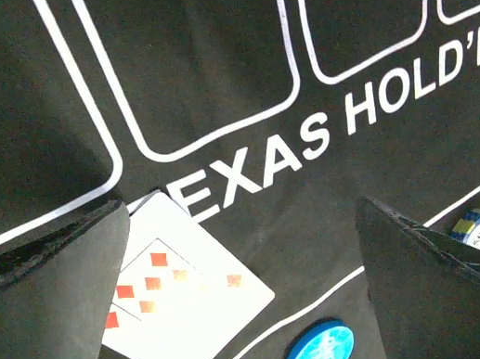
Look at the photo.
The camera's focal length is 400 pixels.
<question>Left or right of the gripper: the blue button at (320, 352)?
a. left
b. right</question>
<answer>b</answer>
